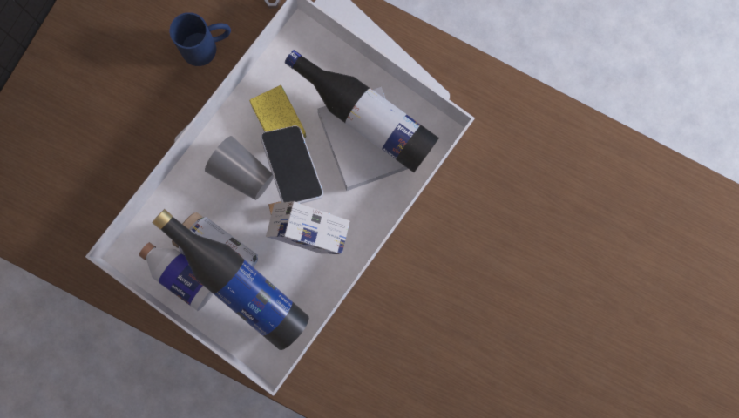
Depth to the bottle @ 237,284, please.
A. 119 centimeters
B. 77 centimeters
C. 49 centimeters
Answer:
A.
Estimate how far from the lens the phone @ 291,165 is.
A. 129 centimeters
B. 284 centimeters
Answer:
A.
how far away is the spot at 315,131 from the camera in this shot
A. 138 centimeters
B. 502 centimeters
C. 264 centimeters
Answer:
A.
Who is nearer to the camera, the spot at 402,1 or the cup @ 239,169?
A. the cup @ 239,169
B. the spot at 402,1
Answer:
A.
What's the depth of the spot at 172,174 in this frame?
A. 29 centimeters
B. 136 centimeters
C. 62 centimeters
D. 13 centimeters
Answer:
B.
